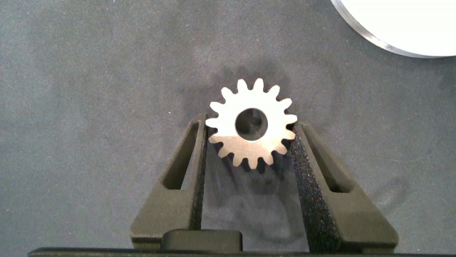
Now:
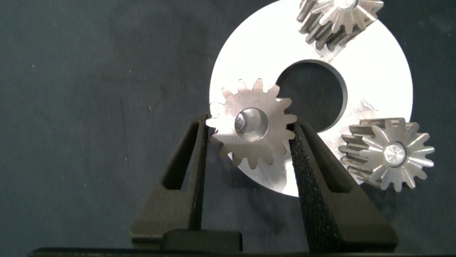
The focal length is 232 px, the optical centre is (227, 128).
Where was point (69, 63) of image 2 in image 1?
out of view
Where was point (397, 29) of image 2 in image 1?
out of view
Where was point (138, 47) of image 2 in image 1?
out of view
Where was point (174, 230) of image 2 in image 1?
on the gripper
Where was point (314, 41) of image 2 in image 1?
out of view
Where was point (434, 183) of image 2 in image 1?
out of view
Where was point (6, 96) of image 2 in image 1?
out of view
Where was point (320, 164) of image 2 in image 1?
on the gripper
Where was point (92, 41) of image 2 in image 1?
out of view
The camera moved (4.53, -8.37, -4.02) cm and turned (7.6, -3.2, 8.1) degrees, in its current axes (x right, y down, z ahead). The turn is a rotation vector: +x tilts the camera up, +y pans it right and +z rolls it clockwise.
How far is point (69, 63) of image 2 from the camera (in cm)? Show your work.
Same point in image 1: out of view, so can't triangulate
Estimated depth ≈ 16.8 cm
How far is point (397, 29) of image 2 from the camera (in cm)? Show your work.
Same point in image 1: out of view, so can't triangulate
Estimated depth ≈ 16.3 cm
